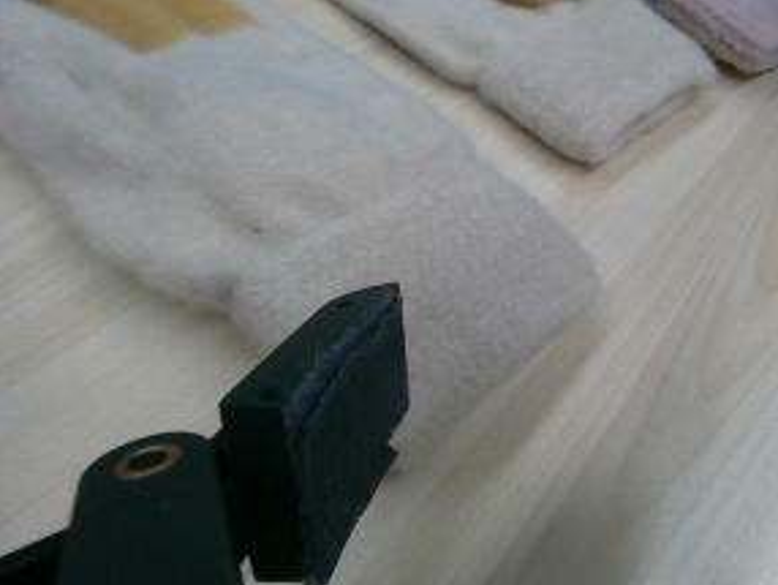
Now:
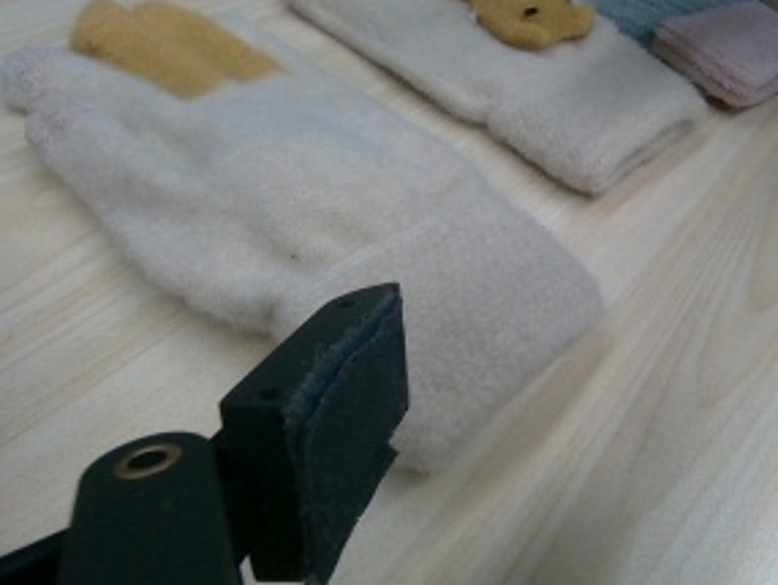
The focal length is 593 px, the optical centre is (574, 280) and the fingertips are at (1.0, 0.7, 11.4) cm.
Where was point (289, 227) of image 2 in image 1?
[251, 196]
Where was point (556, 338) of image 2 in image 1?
[546, 323]
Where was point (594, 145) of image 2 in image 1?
[593, 111]
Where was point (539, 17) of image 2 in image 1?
out of view
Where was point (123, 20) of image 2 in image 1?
out of view
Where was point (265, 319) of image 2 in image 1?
[222, 298]
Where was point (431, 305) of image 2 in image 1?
[408, 285]
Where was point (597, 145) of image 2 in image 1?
[596, 111]
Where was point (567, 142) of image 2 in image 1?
[563, 107]
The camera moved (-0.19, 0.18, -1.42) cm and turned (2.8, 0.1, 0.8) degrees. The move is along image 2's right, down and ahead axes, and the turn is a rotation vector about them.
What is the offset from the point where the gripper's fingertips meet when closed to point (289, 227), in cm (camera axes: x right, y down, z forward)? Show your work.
Match in image 1: (251, 196)
Lens distortion: small
Without the rotation = (251, 196) rotated by (-2.8, -0.1, -0.8) degrees = (251, 230)
Shift in x = 251 − 289 = -38 px
Pixels from centre = 251 − 574 = -323 px
Depth = (focal length × move right − pixels from centre × move ahead) ÷ shift = (593 × (-0.19) − (-323) × (-1.42)) ÷ (-38) = (-112.67 − 458.66) ÷ (-38) = -571.33 ÷ (-38) = 15.0 cm
Right of the camera = (x − centre x) × depth ÷ focal length = (289 − 574) × 15.0 ÷ 593 = -7.2 cm
Down from the camera = (y − centre y) × depth ÷ focal length = (227 − 280) × 15.0 ÷ 593 = -1.3 cm
From the fingertips = (right, down, depth) − fingertips = (-7.2, -1.3, 15.0) − (1.0, 0.7, 11.4) = (-8.2, -2.0, 3.6) cm
If I closed now, would that point be between the fingertips? no
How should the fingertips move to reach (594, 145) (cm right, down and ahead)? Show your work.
Match in image 1: (593, 111)
Lens distortion: small
Without the rotation = (593, 111) rotated by (-2.8, -0.1, -0.8) degrees = (590, 142)
Shift in x = 590 − 594 = -4 px, too small to triangulate
Depth ≈ 20.9 cm
Right of the camera = (x − centre x) × depth ÷ focal length = (594 − 574) × 20.9 ÷ 593 = 0.7 cm
Down from the camera = (y − centre y) × depth ÷ focal length = (145 − 280) × 20.9 ÷ 593 = -4.8 cm
From the fingertips = (right, down, depth) − fingertips = (0.7, -4.8, 20.9) − (1.0, 0.7, 11.4) = (-0.3, -5.5, 9.5) cm
If I closed now, would that point be between the fingertips? no
